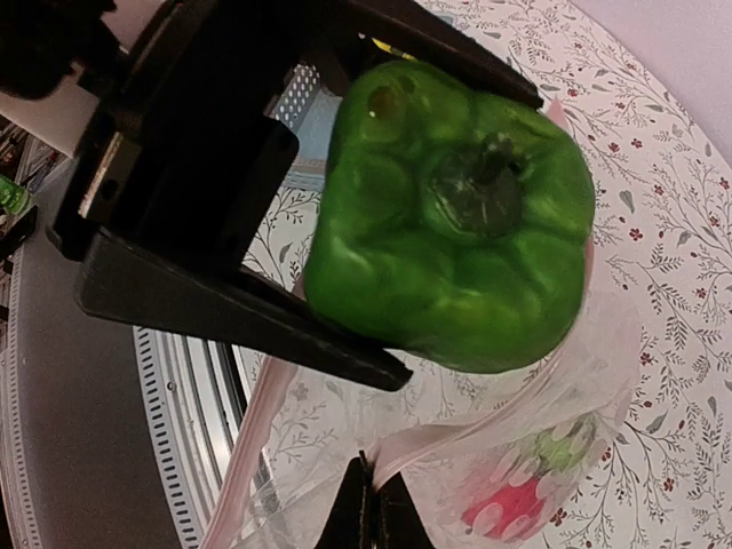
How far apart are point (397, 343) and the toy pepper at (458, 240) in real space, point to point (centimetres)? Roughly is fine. 3
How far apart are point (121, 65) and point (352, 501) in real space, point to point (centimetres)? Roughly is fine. 14
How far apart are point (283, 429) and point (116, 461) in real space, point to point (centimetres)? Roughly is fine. 26
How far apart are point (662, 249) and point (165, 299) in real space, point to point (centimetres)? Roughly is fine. 48
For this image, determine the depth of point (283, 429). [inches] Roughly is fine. 15
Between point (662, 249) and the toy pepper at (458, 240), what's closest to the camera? toy pepper at (458, 240)
